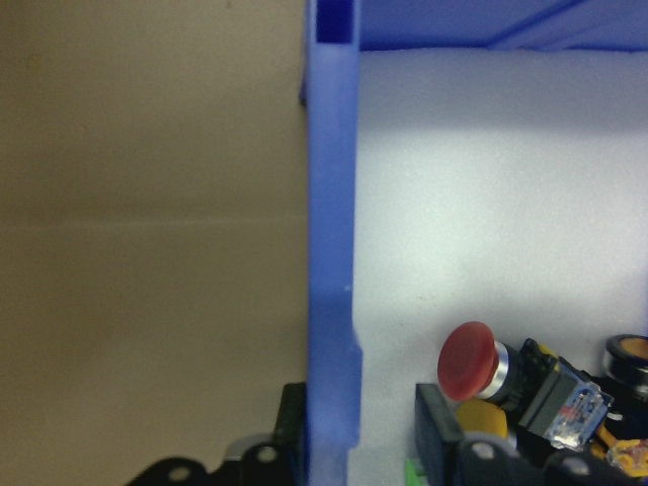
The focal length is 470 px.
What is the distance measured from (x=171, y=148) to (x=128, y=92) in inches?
1.24

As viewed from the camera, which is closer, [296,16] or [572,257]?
[296,16]

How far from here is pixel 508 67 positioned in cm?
24.1

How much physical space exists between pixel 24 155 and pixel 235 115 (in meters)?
0.101

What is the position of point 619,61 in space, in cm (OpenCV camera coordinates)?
(15.3, -9.6, 24.6)

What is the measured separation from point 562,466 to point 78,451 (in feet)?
0.819

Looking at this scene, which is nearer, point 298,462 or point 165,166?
point 298,462

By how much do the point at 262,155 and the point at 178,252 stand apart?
65 millimetres

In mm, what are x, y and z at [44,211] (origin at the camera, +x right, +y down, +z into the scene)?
(-138, -15, 226)

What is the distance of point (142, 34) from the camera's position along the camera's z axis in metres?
0.214

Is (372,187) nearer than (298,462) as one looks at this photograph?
No

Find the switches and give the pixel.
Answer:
(468, 358)

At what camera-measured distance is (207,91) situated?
22.1 cm

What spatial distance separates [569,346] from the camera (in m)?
0.279

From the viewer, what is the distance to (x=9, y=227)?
8.92 inches

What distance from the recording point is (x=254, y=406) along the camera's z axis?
25.7cm

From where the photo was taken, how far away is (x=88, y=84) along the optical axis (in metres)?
0.217

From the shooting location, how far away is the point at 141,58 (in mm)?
216
